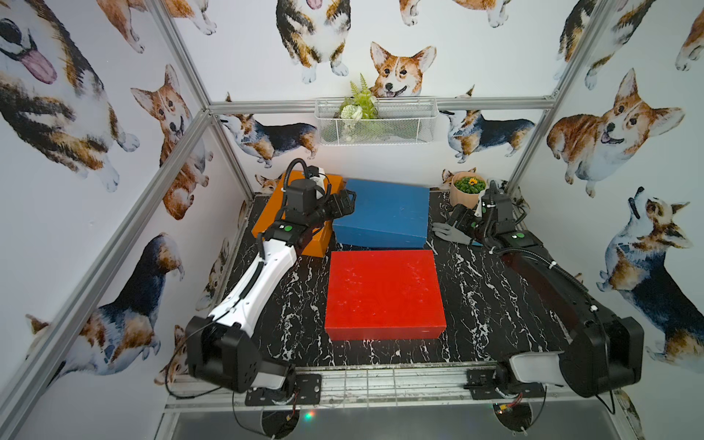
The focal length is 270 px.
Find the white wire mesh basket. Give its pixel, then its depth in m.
(341, 121), 0.854 m
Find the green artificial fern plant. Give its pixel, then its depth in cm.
(361, 105), 84.0 cm
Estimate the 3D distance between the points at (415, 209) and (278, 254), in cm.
61.8
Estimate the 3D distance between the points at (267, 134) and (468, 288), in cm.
93.0
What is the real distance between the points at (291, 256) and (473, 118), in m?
0.85
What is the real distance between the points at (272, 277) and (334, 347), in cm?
43.5
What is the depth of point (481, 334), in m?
0.85
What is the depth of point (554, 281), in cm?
50.2
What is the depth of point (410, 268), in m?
0.87
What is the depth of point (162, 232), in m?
0.73
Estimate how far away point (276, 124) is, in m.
1.01
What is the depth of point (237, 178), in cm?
114.8
